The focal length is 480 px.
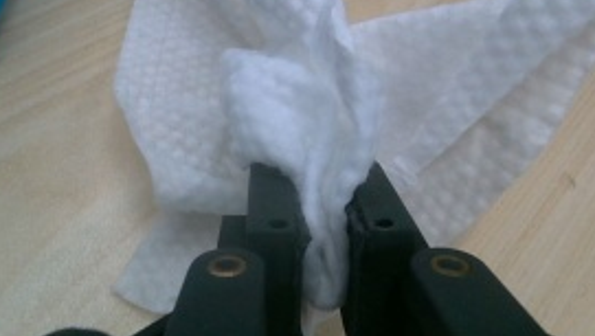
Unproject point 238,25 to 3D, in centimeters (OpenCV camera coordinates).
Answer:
(-1.5, -3.6, 11.9)

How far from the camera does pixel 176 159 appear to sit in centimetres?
9.9

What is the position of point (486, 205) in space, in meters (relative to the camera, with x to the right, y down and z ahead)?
(0.045, 0.009, 0.117)

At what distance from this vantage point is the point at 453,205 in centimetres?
11.7

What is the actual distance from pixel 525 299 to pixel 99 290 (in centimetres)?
11.2

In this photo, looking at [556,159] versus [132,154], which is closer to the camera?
[132,154]

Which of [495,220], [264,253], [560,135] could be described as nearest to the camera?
[264,253]

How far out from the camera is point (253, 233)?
0.07 meters

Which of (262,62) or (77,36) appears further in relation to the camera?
(77,36)

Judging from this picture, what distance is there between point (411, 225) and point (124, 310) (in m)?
0.06

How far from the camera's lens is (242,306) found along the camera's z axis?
6.0 cm

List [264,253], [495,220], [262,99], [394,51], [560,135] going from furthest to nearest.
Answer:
1. [560,135]
2. [495,220]
3. [394,51]
4. [262,99]
5. [264,253]

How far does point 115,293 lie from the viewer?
0.10m

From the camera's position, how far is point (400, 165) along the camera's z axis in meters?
0.12

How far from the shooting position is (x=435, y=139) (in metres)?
0.11

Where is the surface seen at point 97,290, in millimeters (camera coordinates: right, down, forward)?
(-44, 27, 102)

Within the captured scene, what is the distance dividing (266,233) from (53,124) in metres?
0.07

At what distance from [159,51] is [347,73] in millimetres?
49

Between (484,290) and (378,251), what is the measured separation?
1.6 cm

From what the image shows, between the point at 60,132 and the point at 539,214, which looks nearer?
the point at 60,132

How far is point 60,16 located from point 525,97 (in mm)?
121

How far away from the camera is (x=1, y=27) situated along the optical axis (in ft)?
0.40

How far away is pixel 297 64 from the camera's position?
10.3 centimetres
